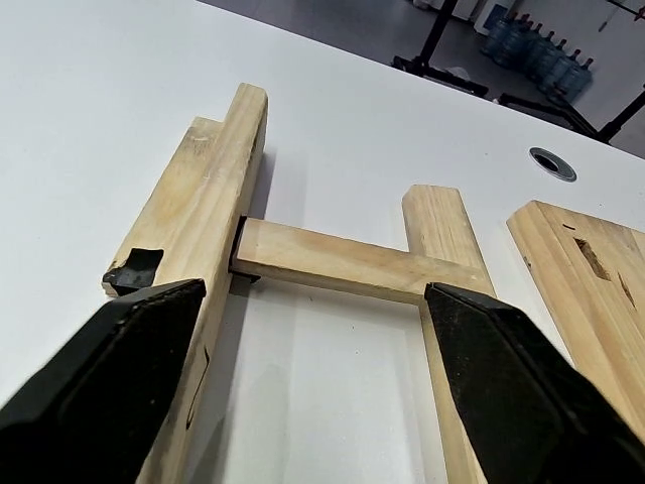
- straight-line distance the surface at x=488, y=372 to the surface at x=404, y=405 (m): 0.083
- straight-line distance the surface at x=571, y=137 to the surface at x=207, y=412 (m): 0.553
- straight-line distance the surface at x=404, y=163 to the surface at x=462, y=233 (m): 0.100
